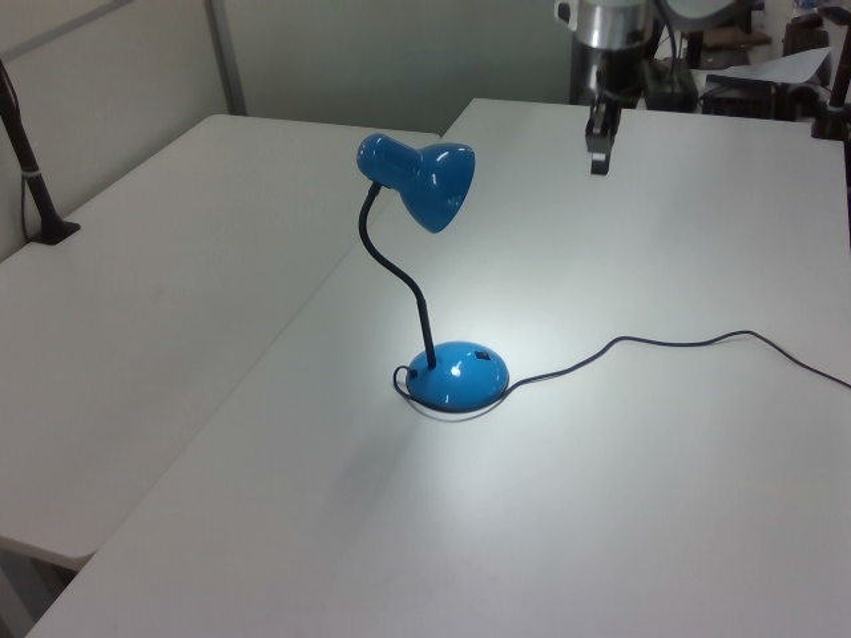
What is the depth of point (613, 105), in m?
0.999
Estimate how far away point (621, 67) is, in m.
0.951
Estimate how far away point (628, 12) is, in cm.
90.3
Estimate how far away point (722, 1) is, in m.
0.787
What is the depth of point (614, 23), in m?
0.911
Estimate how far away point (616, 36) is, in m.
0.921
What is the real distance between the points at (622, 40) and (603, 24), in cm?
3.0
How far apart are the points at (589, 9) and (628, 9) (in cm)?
4.4
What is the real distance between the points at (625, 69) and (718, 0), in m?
0.175
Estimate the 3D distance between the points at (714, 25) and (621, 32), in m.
0.126
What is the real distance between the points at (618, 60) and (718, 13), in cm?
16.0
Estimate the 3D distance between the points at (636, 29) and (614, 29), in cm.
2.5
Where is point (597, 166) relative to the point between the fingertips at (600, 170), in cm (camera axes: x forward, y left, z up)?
-1.6, 0.7, 0.2
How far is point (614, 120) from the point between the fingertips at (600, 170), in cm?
8.7
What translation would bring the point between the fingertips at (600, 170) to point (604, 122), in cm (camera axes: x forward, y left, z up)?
-7.6, 1.2, 4.5
